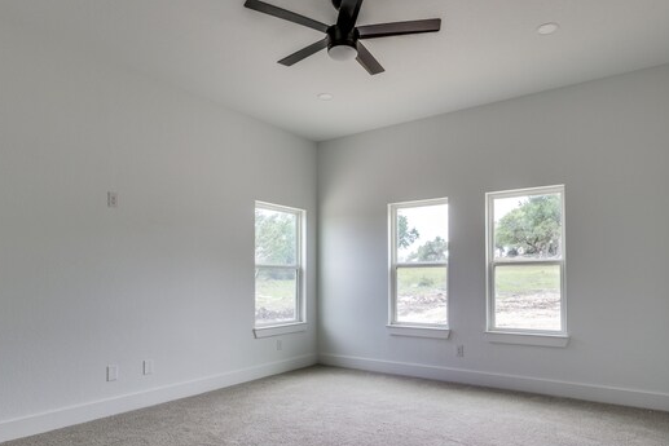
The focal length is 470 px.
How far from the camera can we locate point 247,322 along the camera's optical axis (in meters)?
4.99

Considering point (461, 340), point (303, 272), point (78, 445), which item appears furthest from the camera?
point (303, 272)

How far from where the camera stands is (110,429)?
339 centimetres

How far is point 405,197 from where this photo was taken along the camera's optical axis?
17.5ft

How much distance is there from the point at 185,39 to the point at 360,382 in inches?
140

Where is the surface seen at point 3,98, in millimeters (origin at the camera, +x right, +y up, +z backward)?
(-2296, 858, -3382)

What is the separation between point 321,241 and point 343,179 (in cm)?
84

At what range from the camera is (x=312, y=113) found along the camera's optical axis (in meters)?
5.11

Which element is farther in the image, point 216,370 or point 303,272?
point 303,272

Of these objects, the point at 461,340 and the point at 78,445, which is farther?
the point at 461,340

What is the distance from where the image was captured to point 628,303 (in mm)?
3866

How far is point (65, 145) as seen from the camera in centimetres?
369

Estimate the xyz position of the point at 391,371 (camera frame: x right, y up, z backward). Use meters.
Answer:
(0.65, -1.70, -5.21)

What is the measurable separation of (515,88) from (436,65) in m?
0.98

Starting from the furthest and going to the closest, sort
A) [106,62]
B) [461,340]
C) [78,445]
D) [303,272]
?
[303,272]
[461,340]
[106,62]
[78,445]

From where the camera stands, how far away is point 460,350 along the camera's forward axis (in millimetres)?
4755

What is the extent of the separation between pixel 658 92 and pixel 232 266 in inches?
167

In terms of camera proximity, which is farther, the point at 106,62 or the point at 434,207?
the point at 434,207

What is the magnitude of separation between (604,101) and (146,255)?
4290 millimetres

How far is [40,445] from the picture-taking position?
3093mm

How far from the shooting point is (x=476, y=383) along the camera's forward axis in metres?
4.59

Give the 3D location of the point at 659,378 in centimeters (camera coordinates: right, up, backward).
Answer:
(268, -128, -368)

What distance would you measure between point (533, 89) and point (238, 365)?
4029 mm
